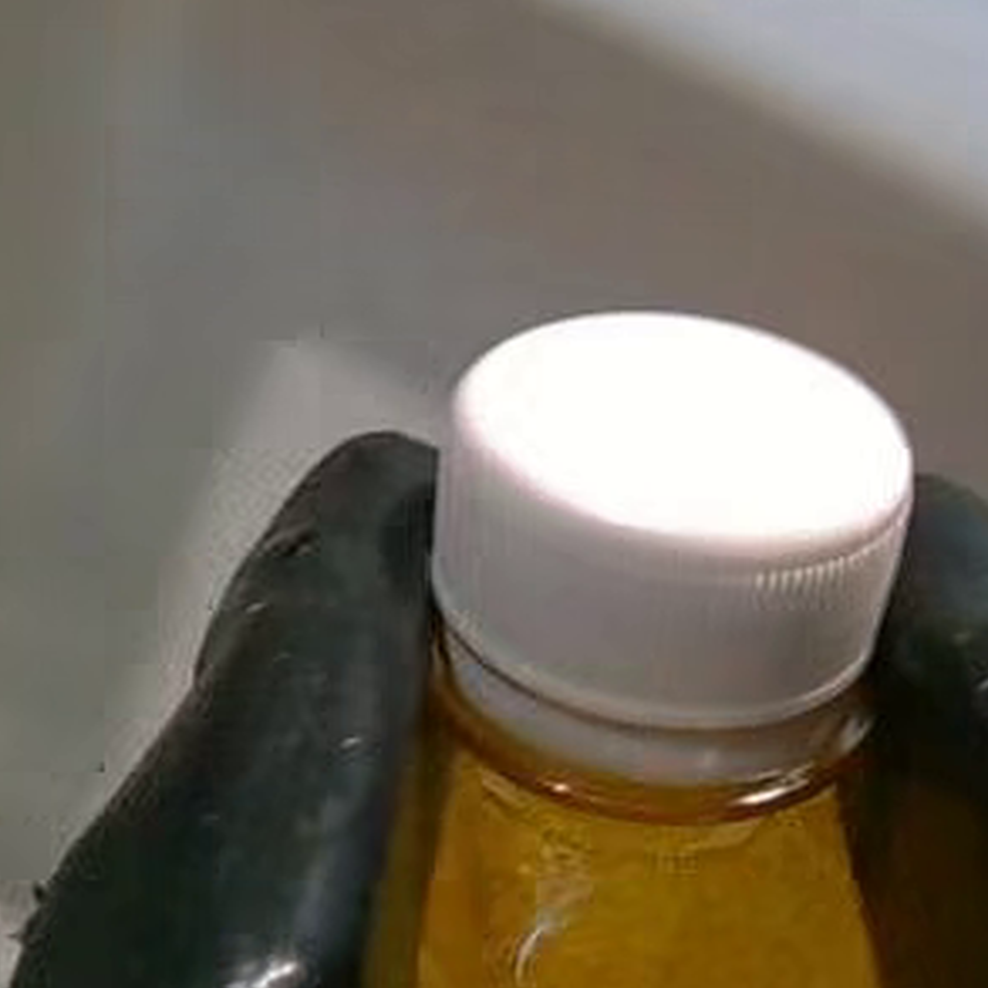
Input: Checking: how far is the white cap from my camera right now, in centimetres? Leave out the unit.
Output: 7.2
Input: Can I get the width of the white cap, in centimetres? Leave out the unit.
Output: 2.5
